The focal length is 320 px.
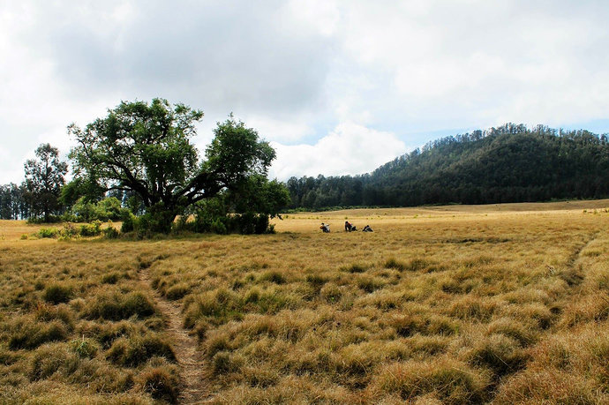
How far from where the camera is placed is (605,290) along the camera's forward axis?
696cm

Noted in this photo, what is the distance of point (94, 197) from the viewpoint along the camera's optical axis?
26750 millimetres

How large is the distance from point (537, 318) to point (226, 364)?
561 centimetres

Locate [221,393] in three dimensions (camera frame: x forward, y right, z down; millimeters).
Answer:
(4285, -1125, 2572)

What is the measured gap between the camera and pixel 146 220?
25422mm

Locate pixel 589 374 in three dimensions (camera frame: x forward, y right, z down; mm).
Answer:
(3785, 3392, 2051)

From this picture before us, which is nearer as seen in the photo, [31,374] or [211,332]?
[31,374]

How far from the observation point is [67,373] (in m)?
4.64

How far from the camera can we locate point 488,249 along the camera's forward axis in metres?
14.8

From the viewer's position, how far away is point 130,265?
11977 mm

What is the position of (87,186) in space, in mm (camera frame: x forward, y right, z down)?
(25781, -17587, -1289)

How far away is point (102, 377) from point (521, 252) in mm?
14361

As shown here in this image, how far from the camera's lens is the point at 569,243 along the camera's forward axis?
49.2ft

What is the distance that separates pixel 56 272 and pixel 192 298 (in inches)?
243

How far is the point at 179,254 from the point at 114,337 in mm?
9237

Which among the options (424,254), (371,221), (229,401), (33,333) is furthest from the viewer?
(371,221)

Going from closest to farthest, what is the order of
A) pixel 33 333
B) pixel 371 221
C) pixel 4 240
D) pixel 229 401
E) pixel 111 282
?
pixel 229 401 → pixel 33 333 → pixel 111 282 → pixel 4 240 → pixel 371 221

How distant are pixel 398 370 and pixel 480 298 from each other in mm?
3873

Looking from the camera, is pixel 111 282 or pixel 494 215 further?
pixel 494 215

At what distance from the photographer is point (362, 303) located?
7.30 meters

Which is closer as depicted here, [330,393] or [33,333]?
[330,393]

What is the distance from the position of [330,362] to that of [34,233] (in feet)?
126

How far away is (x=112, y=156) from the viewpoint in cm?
2697
